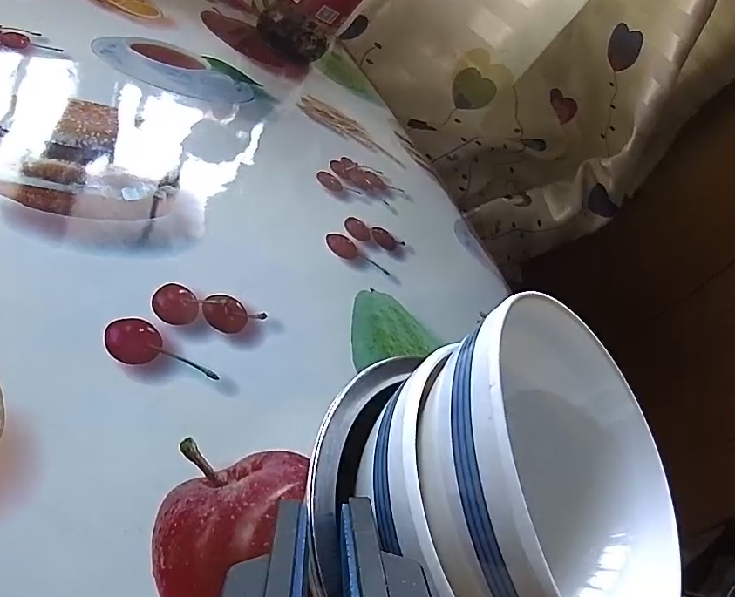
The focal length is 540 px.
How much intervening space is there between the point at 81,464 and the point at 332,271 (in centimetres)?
16.0

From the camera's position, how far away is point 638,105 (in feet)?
1.777

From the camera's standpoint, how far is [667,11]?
1.586 feet

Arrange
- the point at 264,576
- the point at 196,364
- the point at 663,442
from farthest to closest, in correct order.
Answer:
the point at 663,442
the point at 196,364
the point at 264,576

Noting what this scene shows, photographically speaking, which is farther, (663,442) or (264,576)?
(663,442)

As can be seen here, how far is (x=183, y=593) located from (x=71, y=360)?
0.255 ft

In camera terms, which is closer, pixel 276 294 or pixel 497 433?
pixel 497 433

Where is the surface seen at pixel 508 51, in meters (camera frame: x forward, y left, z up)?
(0.545, -0.161, 0.280)

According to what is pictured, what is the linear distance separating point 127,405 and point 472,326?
0.225 meters

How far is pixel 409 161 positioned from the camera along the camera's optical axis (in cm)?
43.1

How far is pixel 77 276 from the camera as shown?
0.164 m

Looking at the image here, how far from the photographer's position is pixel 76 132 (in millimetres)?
205

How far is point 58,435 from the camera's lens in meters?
0.129

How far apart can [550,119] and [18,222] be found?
66.0 centimetres

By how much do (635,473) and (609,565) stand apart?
3.4 centimetres

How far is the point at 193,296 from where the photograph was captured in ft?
0.639

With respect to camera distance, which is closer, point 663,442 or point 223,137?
point 223,137

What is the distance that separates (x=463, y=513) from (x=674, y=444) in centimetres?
96.9

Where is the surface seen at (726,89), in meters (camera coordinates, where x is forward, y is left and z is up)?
(0.825, -0.707, 0.438)

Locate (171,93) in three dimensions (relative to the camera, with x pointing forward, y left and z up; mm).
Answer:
(272, 106, 118)

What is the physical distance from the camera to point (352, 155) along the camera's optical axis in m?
0.367

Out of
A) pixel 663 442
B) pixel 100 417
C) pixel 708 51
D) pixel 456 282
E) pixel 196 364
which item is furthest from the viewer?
pixel 663 442

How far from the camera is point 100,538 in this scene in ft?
0.391
